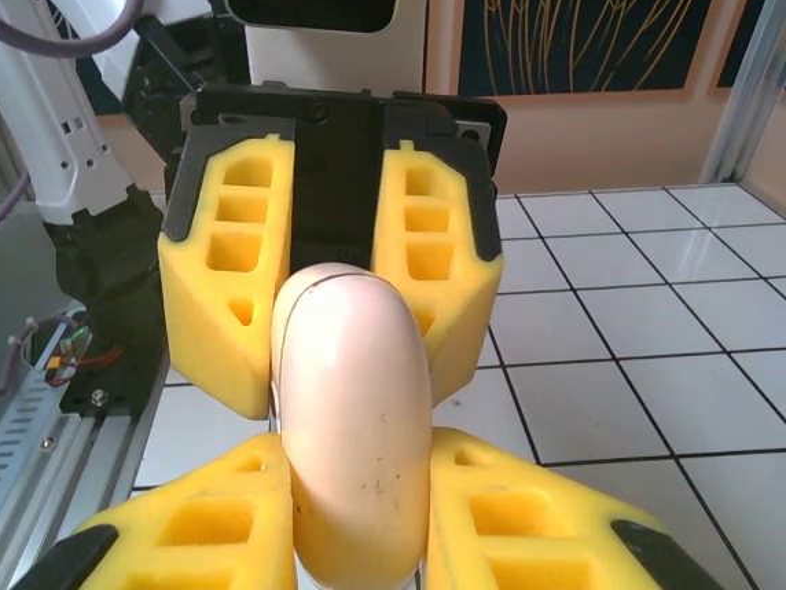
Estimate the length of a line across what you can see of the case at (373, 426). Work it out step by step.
Real size ≈ 2.3 cm
Opposite edges: (278, 426), (432, 426)
Size in pixels = 432 - 278 = 154 px
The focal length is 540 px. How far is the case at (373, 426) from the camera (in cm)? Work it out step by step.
Distance from the camera = focal length × real size / size in pixels = 540 × 2.3 / 154 = 8.1 cm
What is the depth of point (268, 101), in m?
0.147
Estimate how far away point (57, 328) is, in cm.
54.7
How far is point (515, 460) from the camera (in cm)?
7.7
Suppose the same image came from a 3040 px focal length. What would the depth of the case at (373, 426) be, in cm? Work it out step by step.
Distance from the camera = focal length × real size / size in pixels = 3040 × 2.3 / 154 = 45.4 cm
